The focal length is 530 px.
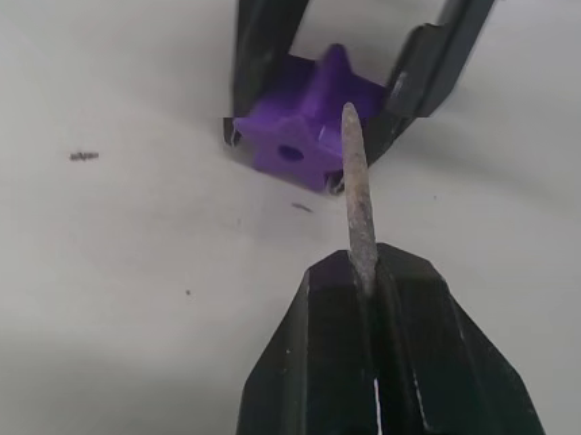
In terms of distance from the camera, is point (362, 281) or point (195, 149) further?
point (195, 149)

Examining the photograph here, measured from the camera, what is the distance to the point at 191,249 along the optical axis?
146 millimetres

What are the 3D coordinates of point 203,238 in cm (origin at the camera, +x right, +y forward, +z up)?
(-2.4, 14.9, -0.6)

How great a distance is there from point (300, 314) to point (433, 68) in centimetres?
8.3

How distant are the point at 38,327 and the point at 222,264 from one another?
47 millimetres

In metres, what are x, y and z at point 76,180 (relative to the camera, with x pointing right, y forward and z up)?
(-0.059, 0.149, 0.010)

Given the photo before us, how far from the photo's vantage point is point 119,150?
0.511 feet

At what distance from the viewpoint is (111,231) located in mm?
144

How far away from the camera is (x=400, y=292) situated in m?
0.07

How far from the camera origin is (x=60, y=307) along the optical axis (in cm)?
13.3

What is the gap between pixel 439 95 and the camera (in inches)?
5.29

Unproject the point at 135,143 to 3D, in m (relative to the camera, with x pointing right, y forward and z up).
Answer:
(-0.045, 0.158, 0.022)

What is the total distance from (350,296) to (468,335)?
0.66 inches

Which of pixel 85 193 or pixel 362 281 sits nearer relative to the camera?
pixel 362 281

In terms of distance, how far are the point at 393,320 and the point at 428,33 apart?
9.0cm

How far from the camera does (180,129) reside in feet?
0.53

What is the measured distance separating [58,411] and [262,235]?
2.62 inches

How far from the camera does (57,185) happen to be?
148 mm

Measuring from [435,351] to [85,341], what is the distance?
0.10 meters

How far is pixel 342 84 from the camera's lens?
14.7 cm
